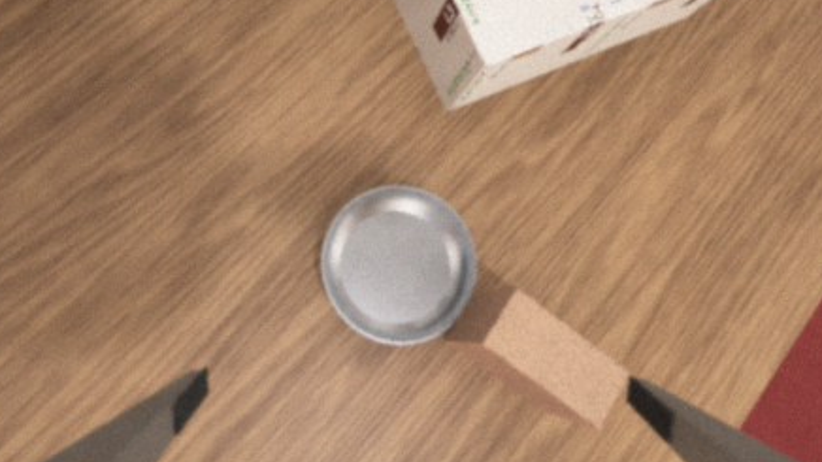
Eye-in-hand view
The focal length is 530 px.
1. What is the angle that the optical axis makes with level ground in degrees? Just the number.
72
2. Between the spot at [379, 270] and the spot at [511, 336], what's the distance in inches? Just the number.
3.5
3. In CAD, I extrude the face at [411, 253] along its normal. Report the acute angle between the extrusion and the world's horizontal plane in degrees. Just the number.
90
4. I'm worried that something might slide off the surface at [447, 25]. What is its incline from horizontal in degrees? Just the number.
90
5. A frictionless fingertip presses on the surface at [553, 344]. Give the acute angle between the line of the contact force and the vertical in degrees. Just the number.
0
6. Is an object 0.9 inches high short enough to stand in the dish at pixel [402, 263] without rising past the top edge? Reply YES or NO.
NO.
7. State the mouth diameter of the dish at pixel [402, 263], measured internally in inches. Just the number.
3.5
